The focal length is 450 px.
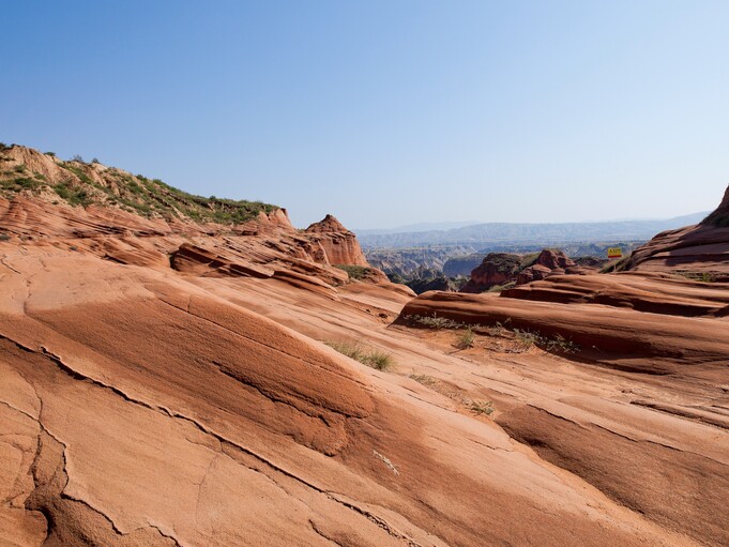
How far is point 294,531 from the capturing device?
3171 millimetres

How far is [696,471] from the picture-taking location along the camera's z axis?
3969mm

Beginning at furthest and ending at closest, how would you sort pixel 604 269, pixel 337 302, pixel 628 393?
pixel 604 269 > pixel 337 302 > pixel 628 393

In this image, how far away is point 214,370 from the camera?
15.6ft

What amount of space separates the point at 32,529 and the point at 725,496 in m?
5.26

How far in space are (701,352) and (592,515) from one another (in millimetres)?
6431

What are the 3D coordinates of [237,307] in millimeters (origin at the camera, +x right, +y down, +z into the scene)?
(-1598, 444, 5888)

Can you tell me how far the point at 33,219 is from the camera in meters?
25.0

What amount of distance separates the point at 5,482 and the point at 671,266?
26.1 meters

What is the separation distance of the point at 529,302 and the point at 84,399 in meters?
11.3

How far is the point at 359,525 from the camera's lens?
3244mm

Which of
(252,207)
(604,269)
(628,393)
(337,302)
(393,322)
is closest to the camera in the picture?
(628,393)

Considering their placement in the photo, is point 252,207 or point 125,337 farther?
point 252,207

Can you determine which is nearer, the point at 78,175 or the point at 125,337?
the point at 125,337

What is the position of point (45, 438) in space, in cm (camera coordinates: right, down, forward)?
(-252, 131, 377)

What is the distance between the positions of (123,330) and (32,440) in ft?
5.32

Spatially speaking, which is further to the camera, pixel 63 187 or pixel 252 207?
pixel 252 207

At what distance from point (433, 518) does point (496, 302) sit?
10.3 m

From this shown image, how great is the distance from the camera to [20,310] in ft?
18.2

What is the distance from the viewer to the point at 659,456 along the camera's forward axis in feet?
13.9

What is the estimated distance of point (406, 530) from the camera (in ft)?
10.5

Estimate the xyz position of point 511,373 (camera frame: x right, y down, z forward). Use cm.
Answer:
(277, 188, 832)

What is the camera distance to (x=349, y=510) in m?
3.37
